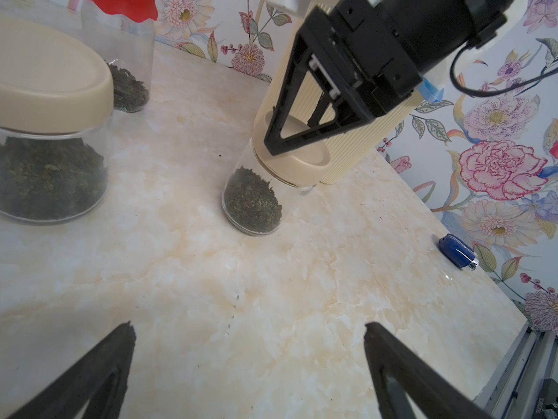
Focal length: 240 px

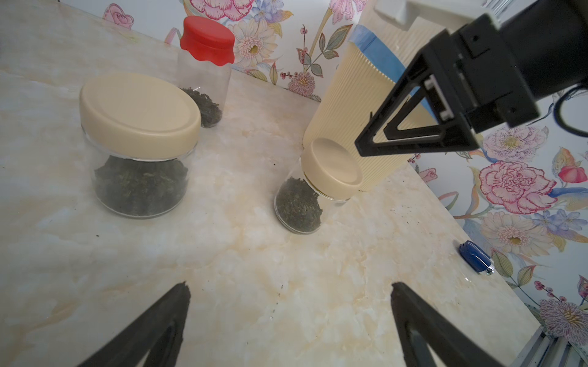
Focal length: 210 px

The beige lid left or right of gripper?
Left
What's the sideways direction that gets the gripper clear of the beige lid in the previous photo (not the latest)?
Right
